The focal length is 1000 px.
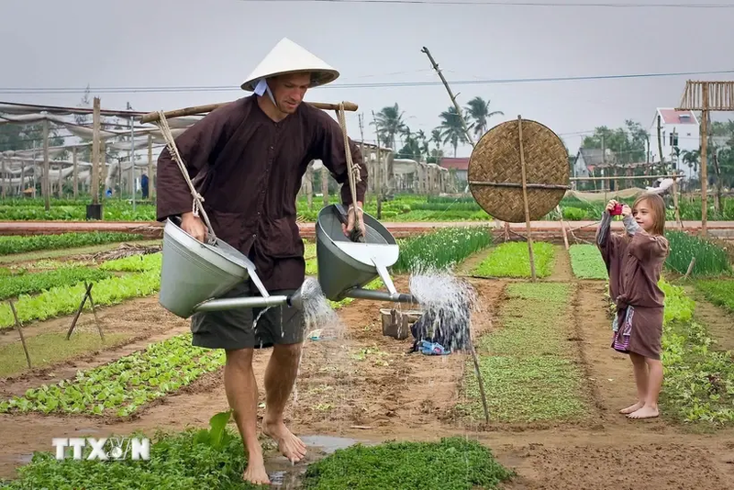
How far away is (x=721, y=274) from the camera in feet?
40.0

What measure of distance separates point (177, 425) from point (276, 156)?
161 centimetres

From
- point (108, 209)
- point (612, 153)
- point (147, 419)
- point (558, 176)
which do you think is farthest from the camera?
point (612, 153)

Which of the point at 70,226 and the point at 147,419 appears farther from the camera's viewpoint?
the point at 70,226

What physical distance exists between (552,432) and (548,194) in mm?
7358

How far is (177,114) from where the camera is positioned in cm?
429

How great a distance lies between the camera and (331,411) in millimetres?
5359

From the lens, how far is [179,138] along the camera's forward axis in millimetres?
4082

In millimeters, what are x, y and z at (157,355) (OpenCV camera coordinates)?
(-1454, 767, 6957)

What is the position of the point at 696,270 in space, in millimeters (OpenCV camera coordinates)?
(3991, 305, 12141)

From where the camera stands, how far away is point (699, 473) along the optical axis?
4070mm

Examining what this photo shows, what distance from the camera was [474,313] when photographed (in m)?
8.98

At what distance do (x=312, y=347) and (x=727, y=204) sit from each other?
2272 centimetres

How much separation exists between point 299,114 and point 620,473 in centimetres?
201

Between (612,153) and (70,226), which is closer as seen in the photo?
(70,226)

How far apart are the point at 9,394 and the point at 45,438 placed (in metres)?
1.30

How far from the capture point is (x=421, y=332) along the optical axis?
7145mm

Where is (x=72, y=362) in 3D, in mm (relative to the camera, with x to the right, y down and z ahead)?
(-1983, 793, 6746)

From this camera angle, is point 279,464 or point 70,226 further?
point 70,226

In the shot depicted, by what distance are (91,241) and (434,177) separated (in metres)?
28.8

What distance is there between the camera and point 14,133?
5244 centimetres

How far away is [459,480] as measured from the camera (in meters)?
3.81

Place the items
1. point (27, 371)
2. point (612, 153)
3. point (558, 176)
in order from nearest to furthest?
point (27, 371)
point (558, 176)
point (612, 153)
